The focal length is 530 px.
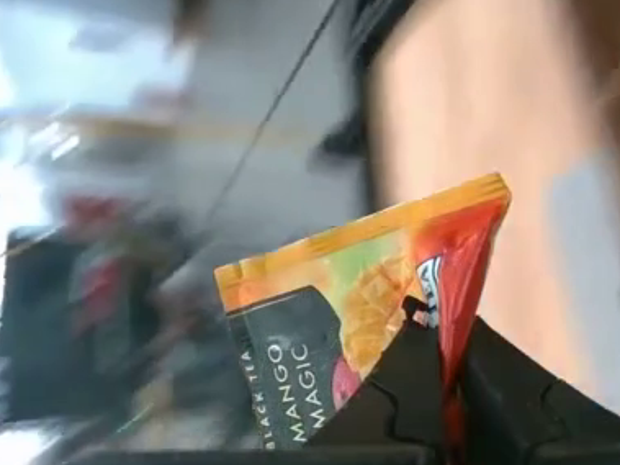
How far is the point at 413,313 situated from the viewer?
10.0 cm

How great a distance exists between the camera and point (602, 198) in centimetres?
24.7

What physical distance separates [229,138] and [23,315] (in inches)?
68.94

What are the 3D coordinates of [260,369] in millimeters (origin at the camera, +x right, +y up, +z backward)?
(-10, -30, -118)

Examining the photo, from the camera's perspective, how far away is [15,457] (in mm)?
3022

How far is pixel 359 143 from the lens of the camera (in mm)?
486

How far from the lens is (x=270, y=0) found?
147.16 inches

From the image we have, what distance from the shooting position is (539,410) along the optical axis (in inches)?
2.43

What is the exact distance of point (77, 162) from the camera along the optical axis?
12.386 ft

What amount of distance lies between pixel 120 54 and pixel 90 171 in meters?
0.934

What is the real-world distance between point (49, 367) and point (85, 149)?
5.021 feet

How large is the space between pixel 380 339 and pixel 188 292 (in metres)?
3.121

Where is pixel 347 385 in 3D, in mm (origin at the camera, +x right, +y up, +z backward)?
(8, -31, -108)

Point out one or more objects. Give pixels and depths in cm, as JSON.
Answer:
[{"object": "orange-yellow tea sachet", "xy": [334, 315], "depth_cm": 10.9}]

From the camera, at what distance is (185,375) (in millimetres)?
2810

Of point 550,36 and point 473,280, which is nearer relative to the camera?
point 473,280

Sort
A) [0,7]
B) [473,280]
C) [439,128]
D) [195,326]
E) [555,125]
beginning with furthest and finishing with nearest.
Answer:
[0,7]
[195,326]
[439,128]
[555,125]
[473,280]

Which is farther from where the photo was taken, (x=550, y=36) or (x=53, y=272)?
(x=53, y=272)
